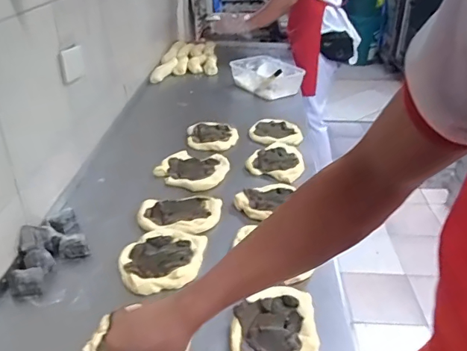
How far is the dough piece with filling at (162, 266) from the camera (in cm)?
85.6
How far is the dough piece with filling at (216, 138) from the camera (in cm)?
131.6
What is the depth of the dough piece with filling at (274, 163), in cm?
120.0
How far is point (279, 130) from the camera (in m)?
1.342
